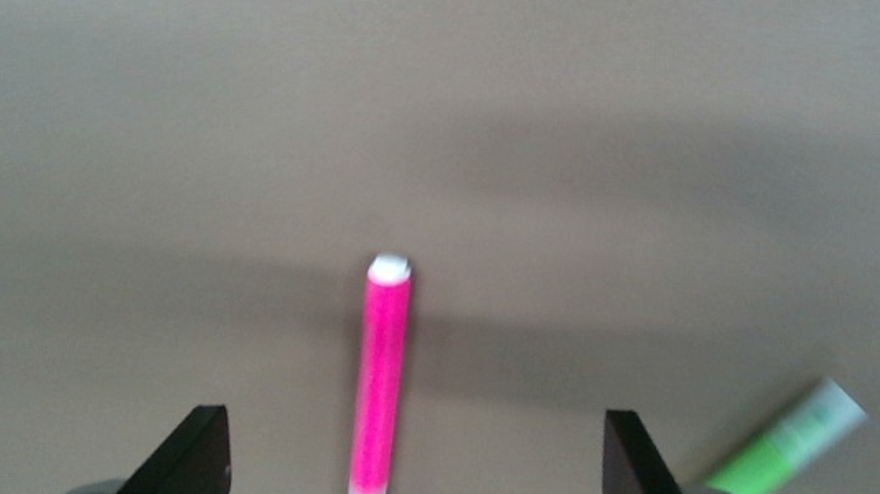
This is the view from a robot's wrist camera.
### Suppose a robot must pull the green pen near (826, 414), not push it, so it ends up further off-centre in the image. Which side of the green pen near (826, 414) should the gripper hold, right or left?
Right.

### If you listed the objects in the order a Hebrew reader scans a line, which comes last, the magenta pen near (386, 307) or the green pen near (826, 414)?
The magenta pen.

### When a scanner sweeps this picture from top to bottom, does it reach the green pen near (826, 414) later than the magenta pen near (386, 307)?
Yes.

